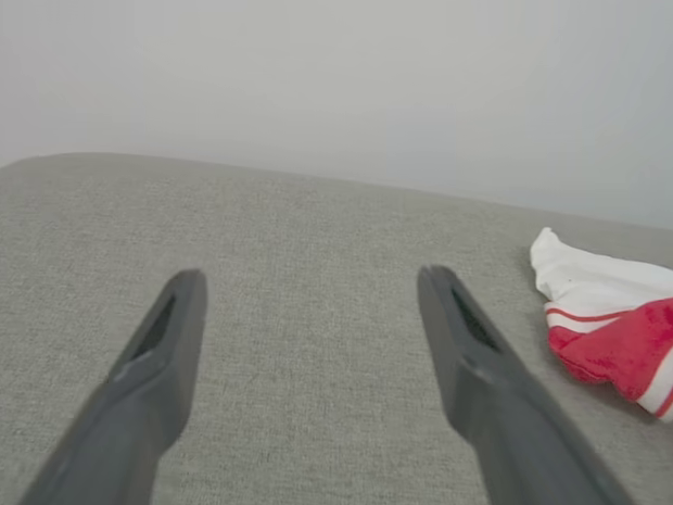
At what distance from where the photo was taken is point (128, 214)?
38.6 centimetres

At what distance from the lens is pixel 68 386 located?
0.833 ft

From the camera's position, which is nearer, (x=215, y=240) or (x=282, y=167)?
(x=215, y=240)

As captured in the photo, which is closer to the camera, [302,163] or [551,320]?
[551,320]

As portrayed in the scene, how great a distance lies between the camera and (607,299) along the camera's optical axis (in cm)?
32.9

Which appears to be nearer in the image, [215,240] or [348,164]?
[215,240]

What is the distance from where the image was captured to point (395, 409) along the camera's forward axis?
26.3 centimetres

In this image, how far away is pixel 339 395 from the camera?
0.871 ft

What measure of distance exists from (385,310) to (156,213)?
186mm

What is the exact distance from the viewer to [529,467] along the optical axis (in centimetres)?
6.7

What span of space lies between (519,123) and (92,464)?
603mm

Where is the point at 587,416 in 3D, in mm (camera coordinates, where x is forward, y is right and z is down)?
(275, 124, 81)

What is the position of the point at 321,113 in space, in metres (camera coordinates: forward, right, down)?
(0.579, -0.016, -0.152)

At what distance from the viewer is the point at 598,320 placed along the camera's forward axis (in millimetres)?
309

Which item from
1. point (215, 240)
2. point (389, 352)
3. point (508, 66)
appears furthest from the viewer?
point (508, 66)

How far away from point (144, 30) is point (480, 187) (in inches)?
16.17

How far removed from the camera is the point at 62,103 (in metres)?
0.562

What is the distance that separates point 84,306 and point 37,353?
0.037 meters

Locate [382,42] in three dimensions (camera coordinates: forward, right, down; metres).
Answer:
(0.540, 0.048, -0.216)

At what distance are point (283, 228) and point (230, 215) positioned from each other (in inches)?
1.66

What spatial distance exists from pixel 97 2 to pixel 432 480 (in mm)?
520

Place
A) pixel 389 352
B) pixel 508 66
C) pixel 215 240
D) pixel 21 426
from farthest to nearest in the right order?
pixel 508 66 → pixel 215 240 → pixel 389 352 → pixel 21 426

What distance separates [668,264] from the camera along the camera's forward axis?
1.361 feet
